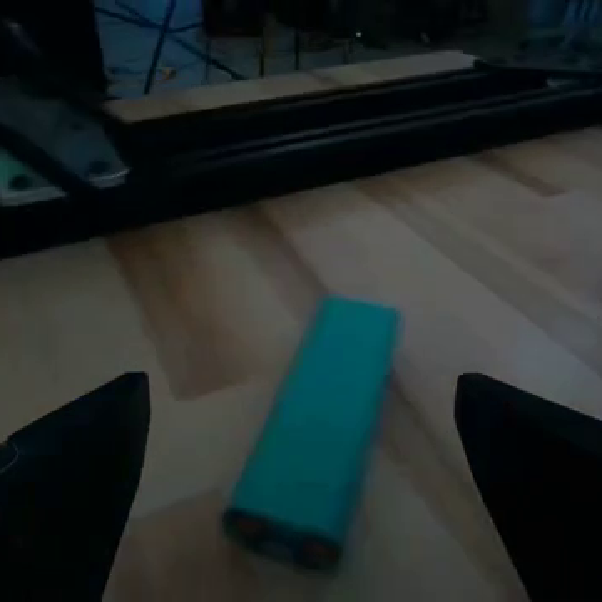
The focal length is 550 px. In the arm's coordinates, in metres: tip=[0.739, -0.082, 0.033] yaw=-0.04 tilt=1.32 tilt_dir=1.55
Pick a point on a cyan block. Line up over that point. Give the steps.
Cyan block: at (316, 427)
Spot straight below the gripper: (308, 452)
Gap right in the image ~ 0.002 m
Gap up in the image ~ 0.007 m
Image right, in the arm's axes = (cos(yaw), sin(yaw)) = (cos(-0.04), sin(-0.04)) = (0.999, -0.040)
Image up, in the arm's axes = (-sin(yaw), cos(yaw)) = (0.040, 0.999)
Move = gap right * image right + gap up * image up = 0.002 * (0.999, -0.040) + 0.007 * (0.040, 0.999) = (0.002, 0.007) m
New position = tip + move = (0.739, -0.082) + (0.002, 0.007) = (0.741, -0.075) m
Length of the move = sqrt(0.002**2 + 0.007**2) = 0.007 m
Lined up before moving (within 0.02 m)? 0.007 < 0.02, so yes
